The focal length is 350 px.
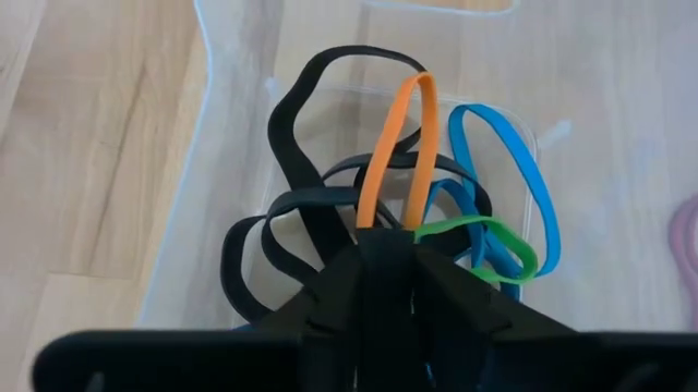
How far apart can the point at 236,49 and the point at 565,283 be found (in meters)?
0.192

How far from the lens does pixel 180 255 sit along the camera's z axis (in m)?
0.163

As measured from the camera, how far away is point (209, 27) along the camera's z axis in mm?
188

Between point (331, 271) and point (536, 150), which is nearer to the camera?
point (331, 271)

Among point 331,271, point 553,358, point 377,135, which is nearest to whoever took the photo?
point 553,358

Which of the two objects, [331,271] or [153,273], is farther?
[153,273]

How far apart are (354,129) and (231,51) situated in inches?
3.10

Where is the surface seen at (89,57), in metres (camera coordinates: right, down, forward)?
(-0.142, -0.077, 0.191)

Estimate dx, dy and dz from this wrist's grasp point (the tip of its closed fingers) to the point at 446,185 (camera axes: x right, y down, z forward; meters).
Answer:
(0.028, -0.024, 0.032)

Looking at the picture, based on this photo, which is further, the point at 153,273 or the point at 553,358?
the point at 153,273

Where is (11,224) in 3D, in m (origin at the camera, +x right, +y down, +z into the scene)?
(-0.167, 0.013, 0.173)

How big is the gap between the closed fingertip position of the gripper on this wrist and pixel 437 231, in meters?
0.026

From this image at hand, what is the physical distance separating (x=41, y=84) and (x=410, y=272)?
0.729ft

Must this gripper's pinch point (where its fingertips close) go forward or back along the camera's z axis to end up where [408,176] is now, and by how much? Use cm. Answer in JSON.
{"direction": "forward", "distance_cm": 5.3}

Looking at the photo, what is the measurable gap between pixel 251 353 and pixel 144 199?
0.163 metres

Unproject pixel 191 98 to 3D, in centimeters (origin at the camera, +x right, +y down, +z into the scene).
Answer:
(-8.1, -5.1, 18.0)

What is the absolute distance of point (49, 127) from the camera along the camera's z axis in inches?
7.21

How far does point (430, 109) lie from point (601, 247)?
98mm

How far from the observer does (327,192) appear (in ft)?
0.408

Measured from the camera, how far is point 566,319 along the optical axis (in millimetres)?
145

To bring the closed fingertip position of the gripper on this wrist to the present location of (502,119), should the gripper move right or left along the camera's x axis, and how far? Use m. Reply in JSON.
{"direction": "right", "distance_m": 0.048}

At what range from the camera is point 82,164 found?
177 millimetres

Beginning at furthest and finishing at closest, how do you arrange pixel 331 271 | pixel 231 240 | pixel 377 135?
pixel 377 135, pixel 231 240, pixel 331 271

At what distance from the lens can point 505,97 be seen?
16.7 centimetres

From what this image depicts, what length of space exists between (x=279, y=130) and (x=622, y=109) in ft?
0.517

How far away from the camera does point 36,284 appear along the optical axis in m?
0.166

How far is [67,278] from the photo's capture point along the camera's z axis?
0.165 meters
